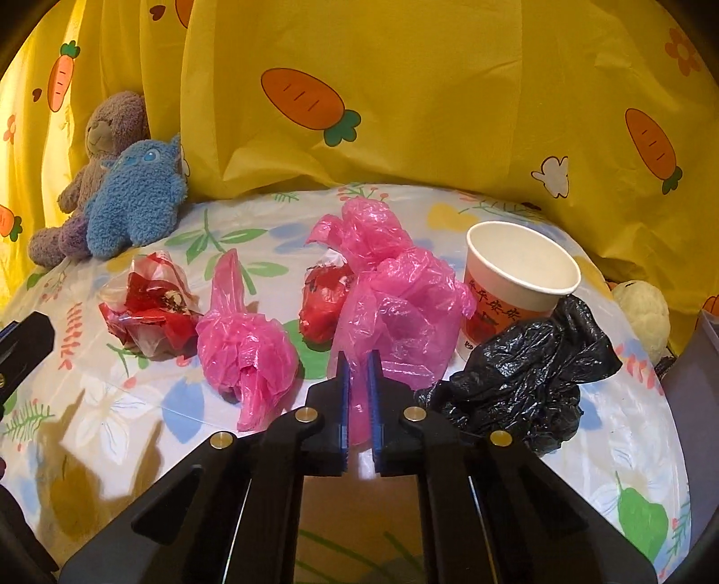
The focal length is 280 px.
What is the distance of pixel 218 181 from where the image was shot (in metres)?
0.33

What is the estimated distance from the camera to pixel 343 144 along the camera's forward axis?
36.2 centimetres

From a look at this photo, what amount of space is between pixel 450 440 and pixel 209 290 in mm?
240

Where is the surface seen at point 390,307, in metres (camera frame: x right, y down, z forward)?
(0.014, 0.006, 0.120)

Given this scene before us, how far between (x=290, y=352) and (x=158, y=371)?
115 millimetres

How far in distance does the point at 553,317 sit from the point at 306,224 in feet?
0.89

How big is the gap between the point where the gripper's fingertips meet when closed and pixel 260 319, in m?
0.06

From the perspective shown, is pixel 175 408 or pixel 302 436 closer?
pixel 302 436

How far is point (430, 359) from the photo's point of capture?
126mm

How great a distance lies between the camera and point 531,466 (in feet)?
0.17

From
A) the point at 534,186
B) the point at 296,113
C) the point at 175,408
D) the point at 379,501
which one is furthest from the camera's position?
the point at 296,113

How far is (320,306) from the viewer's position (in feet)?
0.55

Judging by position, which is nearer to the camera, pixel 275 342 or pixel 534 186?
pixel 275 342

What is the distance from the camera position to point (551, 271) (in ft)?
0.45

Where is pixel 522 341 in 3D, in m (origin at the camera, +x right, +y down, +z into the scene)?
(0.067, 0.019, 0.098)

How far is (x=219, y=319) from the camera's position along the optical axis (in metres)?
0.14

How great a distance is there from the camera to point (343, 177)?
39.1 centimetres

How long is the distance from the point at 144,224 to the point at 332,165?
0.29 m

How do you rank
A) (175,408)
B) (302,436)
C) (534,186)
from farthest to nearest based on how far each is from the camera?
(534,186) → (175,408) → (302,436)

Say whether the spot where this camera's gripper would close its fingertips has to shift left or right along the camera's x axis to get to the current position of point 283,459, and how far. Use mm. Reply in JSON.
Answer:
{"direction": "left", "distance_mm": 20}

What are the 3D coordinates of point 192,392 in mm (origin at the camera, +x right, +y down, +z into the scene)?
(-110, 66, 152)

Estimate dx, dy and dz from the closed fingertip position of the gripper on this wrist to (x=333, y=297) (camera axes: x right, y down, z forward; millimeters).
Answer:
(-15, -34, 38)

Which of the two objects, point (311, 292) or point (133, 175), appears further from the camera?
point (133, 175)

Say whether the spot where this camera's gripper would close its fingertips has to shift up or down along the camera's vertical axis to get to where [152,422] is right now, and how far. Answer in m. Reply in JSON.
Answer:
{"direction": "down", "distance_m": 0.048}

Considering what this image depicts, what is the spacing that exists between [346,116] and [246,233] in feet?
0.71

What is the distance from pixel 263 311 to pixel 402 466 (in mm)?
175

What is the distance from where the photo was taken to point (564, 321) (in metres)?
0.11
